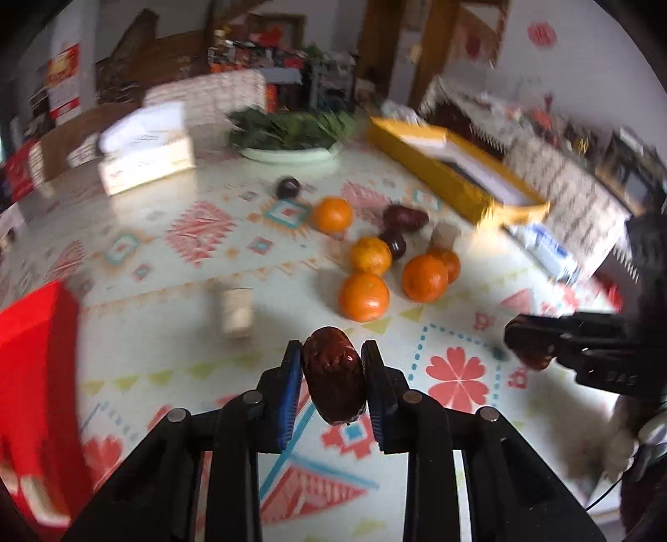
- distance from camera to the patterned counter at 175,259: 195 mm
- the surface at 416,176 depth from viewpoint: 362 mm
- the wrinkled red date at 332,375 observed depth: 99 mm
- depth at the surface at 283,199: 265 mm
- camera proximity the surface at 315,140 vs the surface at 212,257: the surface at 212,257
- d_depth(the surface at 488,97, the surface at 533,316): 784 mm
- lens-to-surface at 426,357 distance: 165 mm
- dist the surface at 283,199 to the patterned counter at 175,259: 130 mm
